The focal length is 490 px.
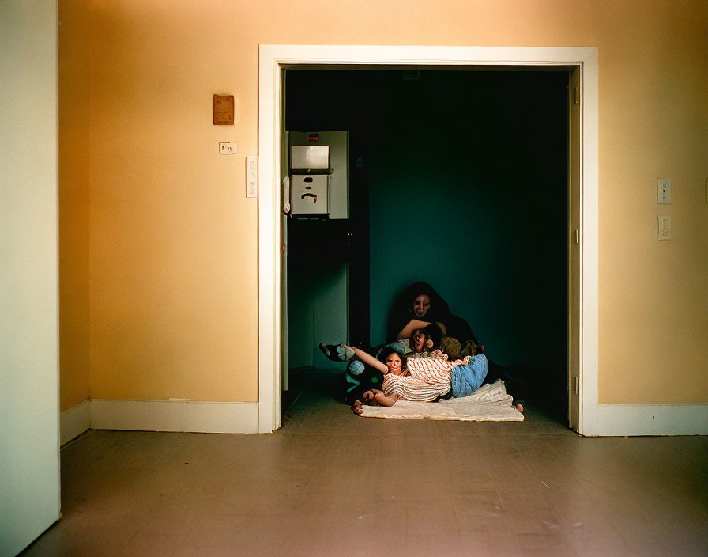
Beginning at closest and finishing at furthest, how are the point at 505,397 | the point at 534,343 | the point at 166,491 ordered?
the point at 166,491
the point at 505,397
the point at 534,343

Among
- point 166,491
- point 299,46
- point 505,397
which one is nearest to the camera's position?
point 166,491

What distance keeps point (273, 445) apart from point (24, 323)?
1305mm

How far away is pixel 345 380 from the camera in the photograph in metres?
3.25

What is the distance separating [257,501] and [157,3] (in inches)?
99.8

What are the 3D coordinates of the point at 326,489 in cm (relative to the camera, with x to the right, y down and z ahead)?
(-11, 85, 198)

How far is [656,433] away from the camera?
262 centimetres

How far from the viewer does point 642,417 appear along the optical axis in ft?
8.61

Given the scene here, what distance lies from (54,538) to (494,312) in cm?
367

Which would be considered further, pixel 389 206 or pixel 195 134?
pixel 389 206

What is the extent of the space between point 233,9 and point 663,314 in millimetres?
2810

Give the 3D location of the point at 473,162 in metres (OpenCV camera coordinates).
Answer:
(1.09, -1.05, 4.48)

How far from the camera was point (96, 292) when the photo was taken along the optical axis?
272 cm

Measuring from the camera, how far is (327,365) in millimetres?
4316

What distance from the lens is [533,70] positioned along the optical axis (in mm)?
2691

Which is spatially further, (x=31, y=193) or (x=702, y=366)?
(x=702, y=366)

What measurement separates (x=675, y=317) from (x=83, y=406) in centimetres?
321

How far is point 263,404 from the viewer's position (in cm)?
265

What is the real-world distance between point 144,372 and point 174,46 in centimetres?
177

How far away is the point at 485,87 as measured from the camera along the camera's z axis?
14.7ft

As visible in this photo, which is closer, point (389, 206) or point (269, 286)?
point (269, 286)

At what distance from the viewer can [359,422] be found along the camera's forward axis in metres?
2.84

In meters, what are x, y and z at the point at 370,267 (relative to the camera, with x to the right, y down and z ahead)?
(0.15, -0.10, 4.48)
